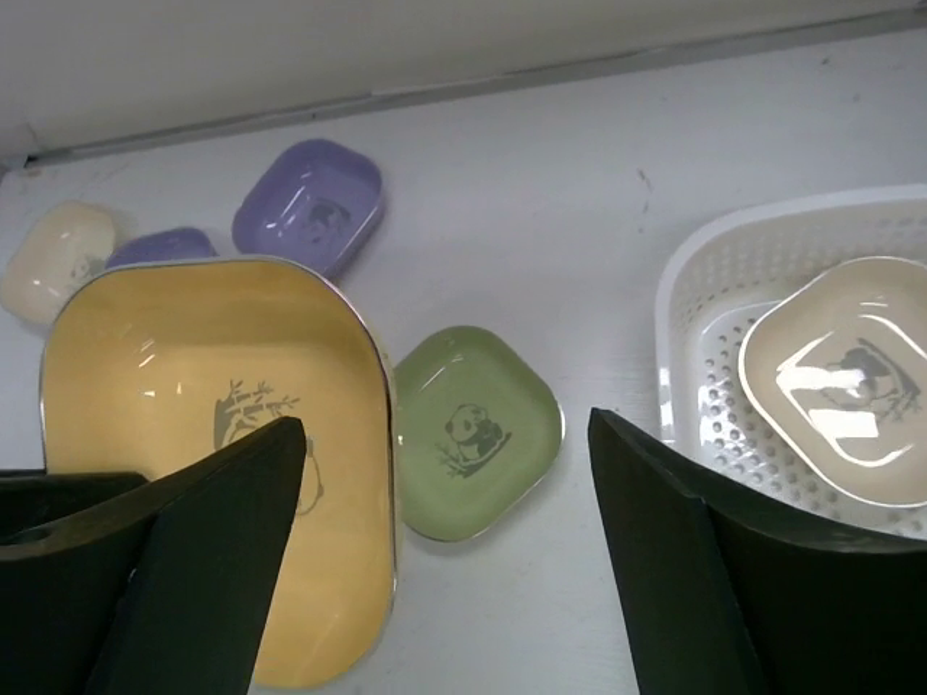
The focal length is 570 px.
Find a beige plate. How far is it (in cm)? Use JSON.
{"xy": [835, 361], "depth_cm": 38.5}
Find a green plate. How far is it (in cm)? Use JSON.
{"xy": [481, 420], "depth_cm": 44.9}
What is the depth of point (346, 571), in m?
0.20
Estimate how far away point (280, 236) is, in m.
0.58
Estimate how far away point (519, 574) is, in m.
0.40
